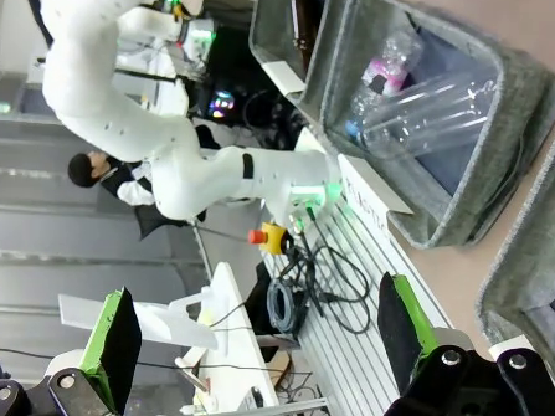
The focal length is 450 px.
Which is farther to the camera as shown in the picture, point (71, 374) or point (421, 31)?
point (421, 31)

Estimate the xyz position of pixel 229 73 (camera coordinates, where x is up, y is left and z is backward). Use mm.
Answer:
(652, 231, -2131)

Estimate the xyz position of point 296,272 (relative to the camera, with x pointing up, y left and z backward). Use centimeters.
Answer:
(-15.6, -4.6, -108.8)

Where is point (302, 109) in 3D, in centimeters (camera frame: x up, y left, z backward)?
(16.3, -4.3, -74.4)

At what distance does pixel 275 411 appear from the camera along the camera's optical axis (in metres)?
0.898

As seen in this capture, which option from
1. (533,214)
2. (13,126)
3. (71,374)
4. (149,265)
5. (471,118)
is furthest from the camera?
(13,126)

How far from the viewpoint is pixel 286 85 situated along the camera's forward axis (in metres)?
0.771

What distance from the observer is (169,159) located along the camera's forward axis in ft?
2.814

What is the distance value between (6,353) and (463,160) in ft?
10.452

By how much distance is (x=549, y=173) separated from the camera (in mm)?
317

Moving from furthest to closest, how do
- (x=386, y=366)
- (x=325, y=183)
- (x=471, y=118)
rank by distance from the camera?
1. (x=325, y=183)
2. (x=386, y=366)
3. (x=471, y=118)

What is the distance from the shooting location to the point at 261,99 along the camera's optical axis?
2627 mm

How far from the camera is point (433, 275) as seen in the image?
553 millimetres

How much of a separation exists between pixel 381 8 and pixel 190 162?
0.480m

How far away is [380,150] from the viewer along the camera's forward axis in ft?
2.075

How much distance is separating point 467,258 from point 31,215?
397.2cm

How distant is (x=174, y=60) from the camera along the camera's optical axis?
2145mm

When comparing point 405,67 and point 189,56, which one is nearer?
point 405,67

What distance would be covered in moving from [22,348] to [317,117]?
2.976 meters

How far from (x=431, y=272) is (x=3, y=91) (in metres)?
5.632

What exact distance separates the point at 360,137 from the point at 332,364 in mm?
546

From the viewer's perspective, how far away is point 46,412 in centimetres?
8.9

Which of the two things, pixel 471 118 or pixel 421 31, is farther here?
pixel 421 31
